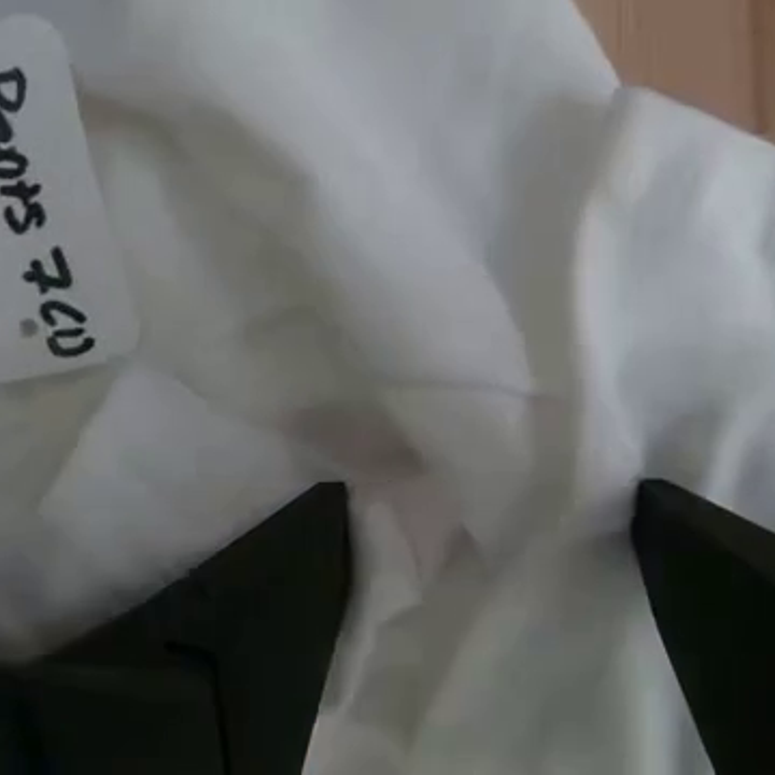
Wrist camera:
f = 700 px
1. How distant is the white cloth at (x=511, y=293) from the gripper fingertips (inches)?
1.3 in
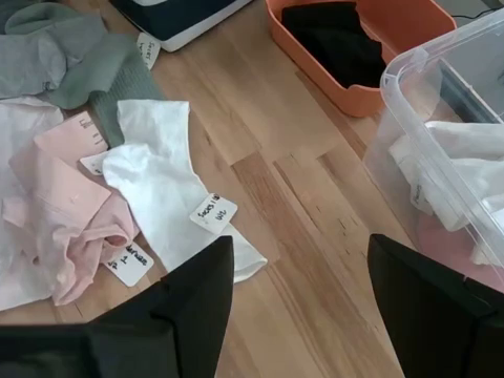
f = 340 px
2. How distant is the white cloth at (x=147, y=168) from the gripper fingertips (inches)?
11.7 in
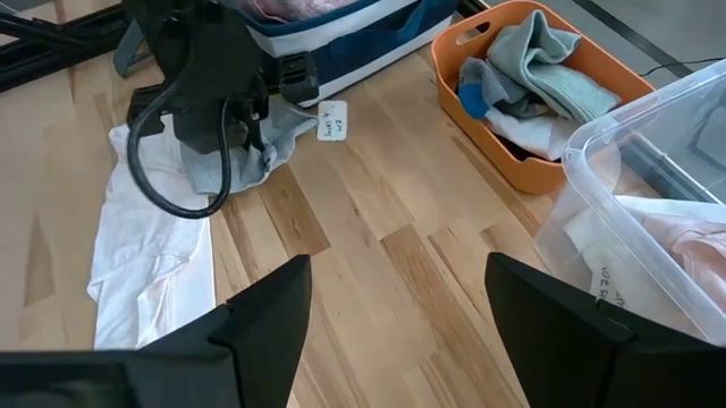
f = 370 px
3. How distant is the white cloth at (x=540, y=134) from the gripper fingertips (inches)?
12.2 in
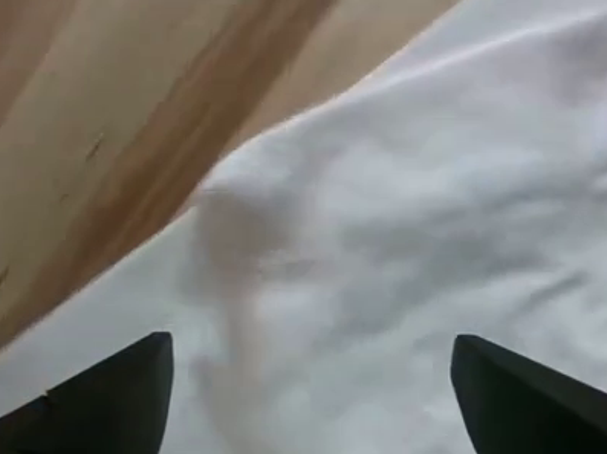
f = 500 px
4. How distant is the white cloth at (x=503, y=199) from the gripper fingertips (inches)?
2.5 in
